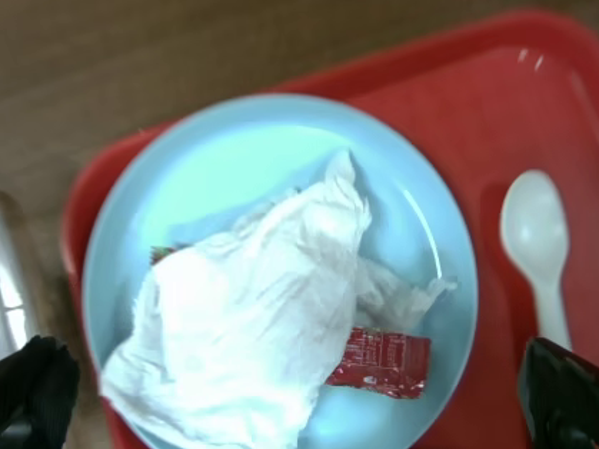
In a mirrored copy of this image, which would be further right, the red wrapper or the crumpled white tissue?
the crumpled white tissue
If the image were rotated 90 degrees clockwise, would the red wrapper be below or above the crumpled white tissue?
below
